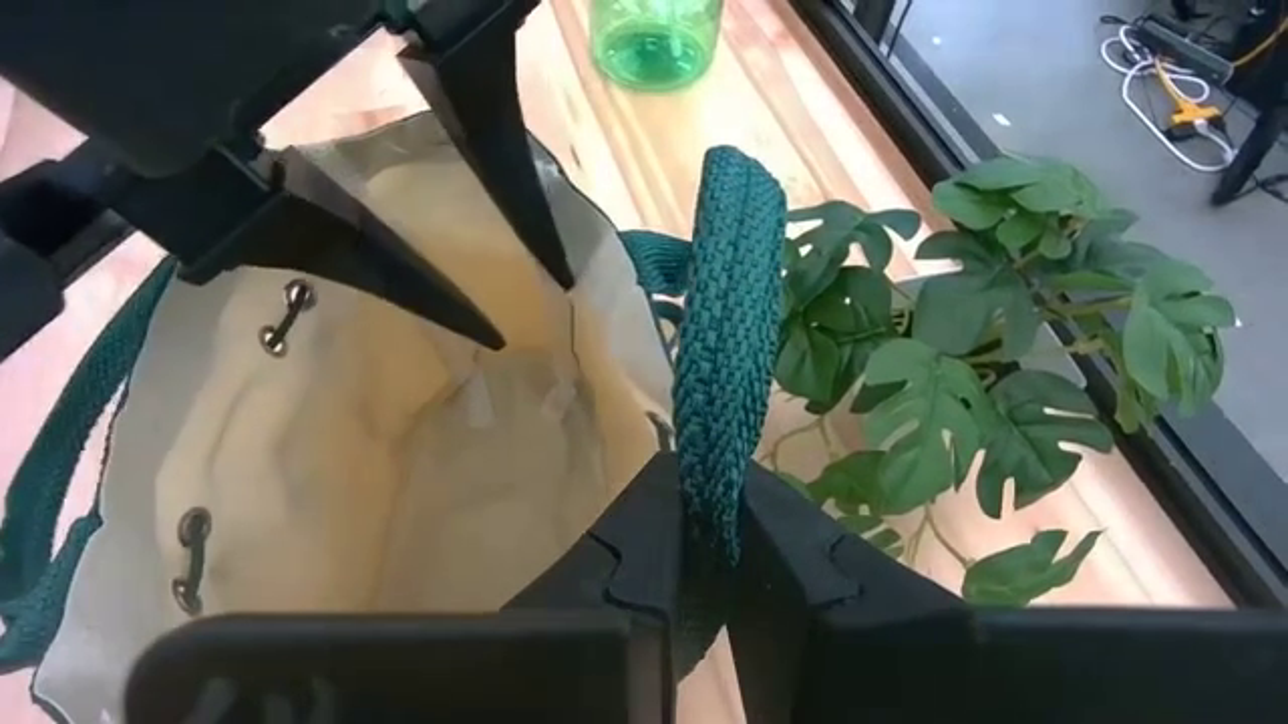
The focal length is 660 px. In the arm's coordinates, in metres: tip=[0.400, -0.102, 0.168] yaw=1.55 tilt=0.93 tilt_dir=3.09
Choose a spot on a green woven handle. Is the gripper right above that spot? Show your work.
Green woven handle: at (709, 435)
Where the gripper would land: (702, 475)
Gap right in the picture ≈ -0.002 m
Gap up in the picture ≈ -0.003 m
Picture right, in the arm's axes = (cos(yaw), sin(yaw)) = (cos(1.55), sin(1.55)) = (0.021, 1.000)
Picture up, in the arm's axes = (-sin(yaw), cos(yaw)) = (-1.000, 0.021)
Move = gap right × picture right + gap up × picture up = -0.002 × (0.021, 1.000) + (-0.003) × (-1.000, 0.021) = (0.003, -0.002) m
Target = tip + move = (0.400, -0.102) + (0.003, -0.002) = (0.403, -0.104) m
Length of the move = √(0.003² + (-0.002)²) = 0.004 m
Lined up (within 0.02 m)? 0.004 < 0.02, so yes
